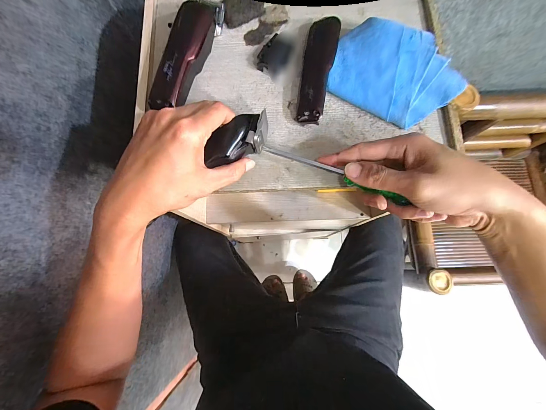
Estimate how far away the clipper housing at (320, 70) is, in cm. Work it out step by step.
Opposite edges: (326, 17), (303, 125)
Physical size ≈ 13.9 cm
Apparent size = √((326 - 303)² + (125 - 17)²) = 110 px
Focal length ≈ 250 px
Depth = focal length · physical size / apparent size = 250 · 13.9 / 110 = 31.6 cm
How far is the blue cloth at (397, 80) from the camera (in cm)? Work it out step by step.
Opposite edges: (340, 37), (458, 96)
Physical size ≈ 15.5 cm
Apparent size = √((458 - 340)² + (96 - 37)²) = 132 px
Depth = focal length · physical size / apparent size = 250 · 15.5 / 132 = 29.4 cm
